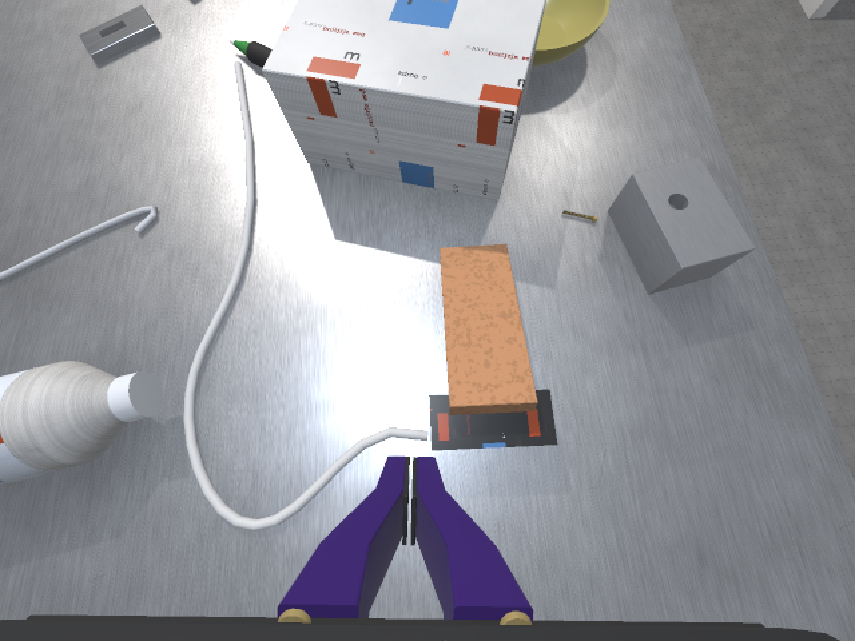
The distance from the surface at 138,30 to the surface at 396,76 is 34cm.
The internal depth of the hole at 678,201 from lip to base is 1cm.
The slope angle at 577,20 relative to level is 41°.
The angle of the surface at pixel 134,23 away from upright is 90°.
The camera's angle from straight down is 18°.
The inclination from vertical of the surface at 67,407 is 54°.
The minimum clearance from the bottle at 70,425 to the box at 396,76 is 20cm.
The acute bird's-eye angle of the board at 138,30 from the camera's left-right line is 34°.
